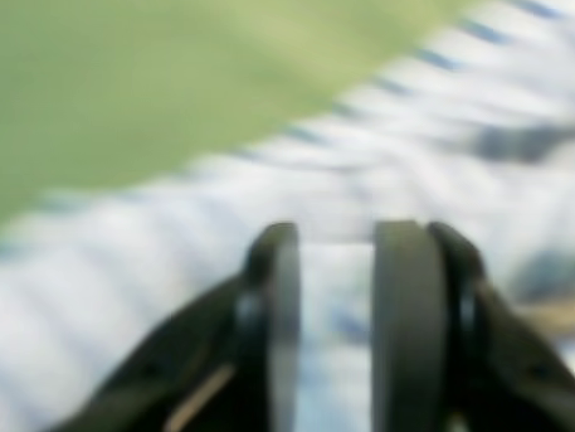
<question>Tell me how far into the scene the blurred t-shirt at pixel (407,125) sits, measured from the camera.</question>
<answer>0.232 m from the camera.</answer>
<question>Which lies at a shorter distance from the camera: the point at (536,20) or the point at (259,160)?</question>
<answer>Pretty sure it's the point at (259,160).</answer>
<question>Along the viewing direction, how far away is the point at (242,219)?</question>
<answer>0.209 m or so.</answer>
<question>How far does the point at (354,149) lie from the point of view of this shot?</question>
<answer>About 0.225 m.</answer>
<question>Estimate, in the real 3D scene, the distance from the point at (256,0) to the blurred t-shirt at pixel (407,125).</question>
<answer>The distance is about 0.065 m.</answer>
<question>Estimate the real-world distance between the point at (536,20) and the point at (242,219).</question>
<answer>~0.139 m</answer>
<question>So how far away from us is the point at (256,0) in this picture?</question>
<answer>It's 0.240 m away.</answer>
